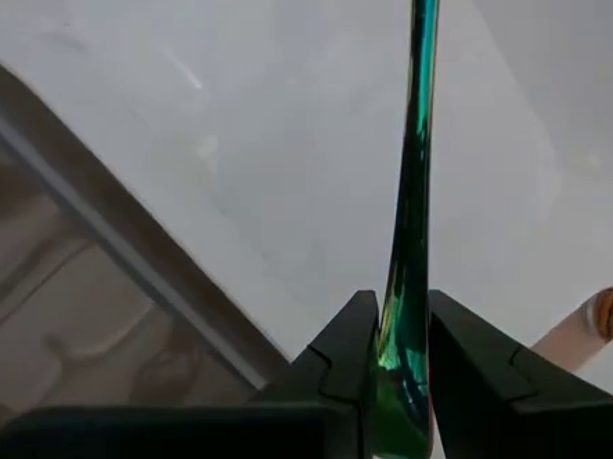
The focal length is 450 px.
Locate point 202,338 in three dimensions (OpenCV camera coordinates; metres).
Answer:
(-0.039, 0.042, 0.178)

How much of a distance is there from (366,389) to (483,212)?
13.0cm

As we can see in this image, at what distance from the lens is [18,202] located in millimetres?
161

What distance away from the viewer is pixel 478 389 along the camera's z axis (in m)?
0.065

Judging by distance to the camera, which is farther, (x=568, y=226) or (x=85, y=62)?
(x=568, y=226)

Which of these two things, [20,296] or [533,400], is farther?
[20,296]

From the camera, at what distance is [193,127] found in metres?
0.158

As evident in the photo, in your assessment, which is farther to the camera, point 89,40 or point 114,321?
point 114,321

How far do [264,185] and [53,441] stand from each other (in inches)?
5.16

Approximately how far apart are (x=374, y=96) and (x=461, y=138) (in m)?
0.038

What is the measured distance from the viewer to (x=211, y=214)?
165 mm

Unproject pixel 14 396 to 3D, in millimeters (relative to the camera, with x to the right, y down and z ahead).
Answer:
(-106, 61, 174)

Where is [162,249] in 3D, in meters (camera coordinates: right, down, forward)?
(-0.052, 0.007, 0.169)

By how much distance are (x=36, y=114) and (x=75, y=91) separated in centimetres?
1.6

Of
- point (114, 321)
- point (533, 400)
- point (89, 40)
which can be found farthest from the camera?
point (114, 321)

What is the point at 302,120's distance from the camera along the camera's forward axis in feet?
0.528

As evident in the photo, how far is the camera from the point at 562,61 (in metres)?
0.141

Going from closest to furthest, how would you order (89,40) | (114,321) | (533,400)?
(533,400), (89,40), (114,321)

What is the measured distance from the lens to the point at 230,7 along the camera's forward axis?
0.495 ft

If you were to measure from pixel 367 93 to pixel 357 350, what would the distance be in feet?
0.370

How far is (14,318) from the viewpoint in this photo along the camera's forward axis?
16.9 centimetres

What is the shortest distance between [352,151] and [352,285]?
2.05 inches

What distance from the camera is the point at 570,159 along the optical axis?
16.8cm
